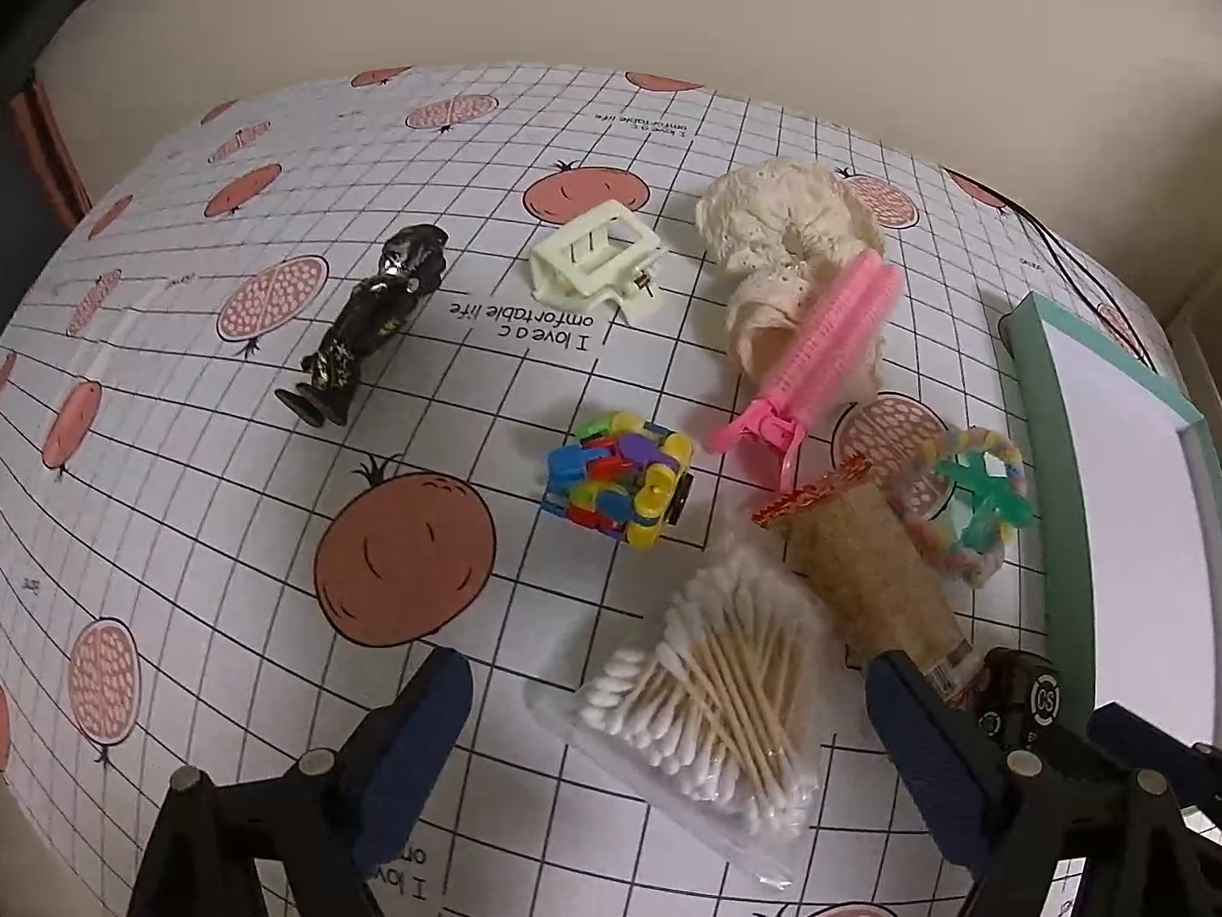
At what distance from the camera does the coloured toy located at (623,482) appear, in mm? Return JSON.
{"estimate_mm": 153}
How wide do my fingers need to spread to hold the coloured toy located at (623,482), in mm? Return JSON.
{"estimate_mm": 42}
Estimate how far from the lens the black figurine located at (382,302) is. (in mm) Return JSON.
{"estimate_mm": 171}
